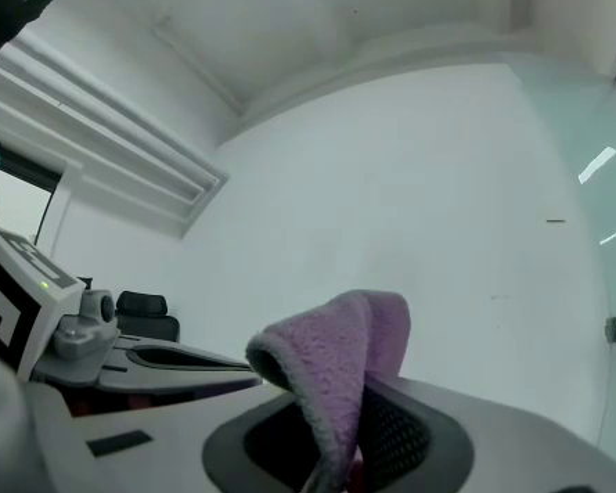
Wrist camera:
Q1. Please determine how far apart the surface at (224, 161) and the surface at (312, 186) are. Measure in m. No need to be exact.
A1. About 1.05 meters, straight-line.

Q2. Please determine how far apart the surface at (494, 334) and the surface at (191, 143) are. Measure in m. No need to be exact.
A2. About 2.38 meters, straight-line.

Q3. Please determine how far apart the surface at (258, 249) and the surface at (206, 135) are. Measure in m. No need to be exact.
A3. About 1.46 meters, straight-line.

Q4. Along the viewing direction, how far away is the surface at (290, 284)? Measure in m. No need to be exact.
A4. Depth: 0.97 meters.

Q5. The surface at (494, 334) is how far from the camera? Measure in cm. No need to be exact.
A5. About 48 centimeters.

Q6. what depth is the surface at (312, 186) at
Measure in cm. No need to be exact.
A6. Approximately 109 centimeters.

